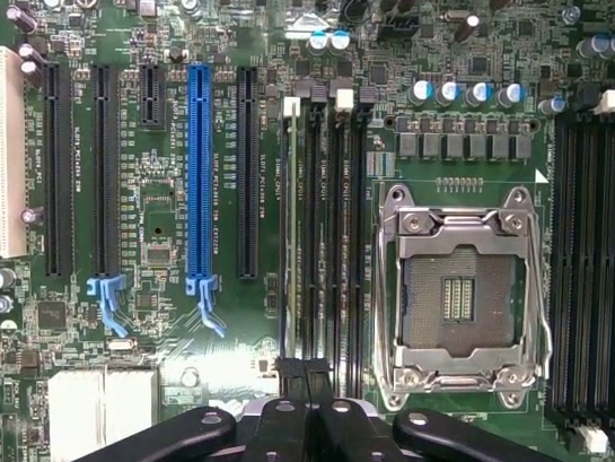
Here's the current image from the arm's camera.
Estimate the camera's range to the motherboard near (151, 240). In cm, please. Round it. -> 19cm
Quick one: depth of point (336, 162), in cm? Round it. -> 20cm
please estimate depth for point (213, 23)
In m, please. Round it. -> 0.19m
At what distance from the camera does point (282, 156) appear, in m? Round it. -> 0.20m
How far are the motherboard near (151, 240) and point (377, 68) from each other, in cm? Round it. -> 13cm
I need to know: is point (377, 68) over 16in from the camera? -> no
